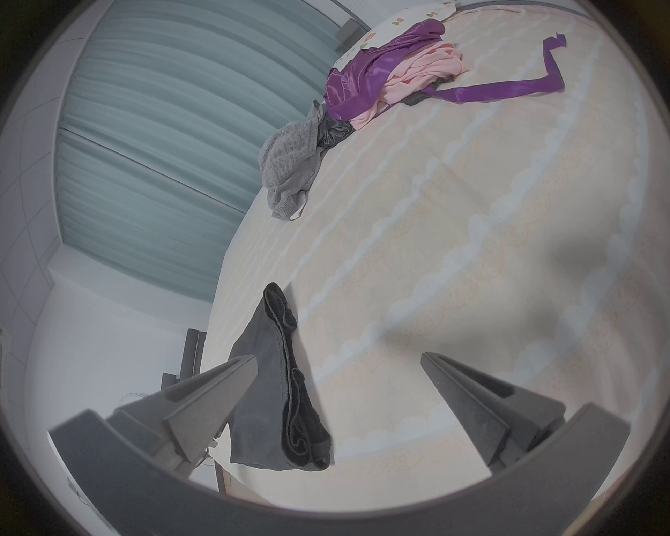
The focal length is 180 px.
Between point (x=405, y=293) and point (x=211, y=357), the lens is nearest to point (x=405, y=293).
Between point (x=300, y=260) and point (x=469, y=355), the lens is nearest to point (x=469, y=355).
Between point (x=477, y=250) and point (x=378, y=162), the lens is nearest to point (x=477, y=250).
Point (x=304, y=179) lies at roughly 36 centimetres from the camera.
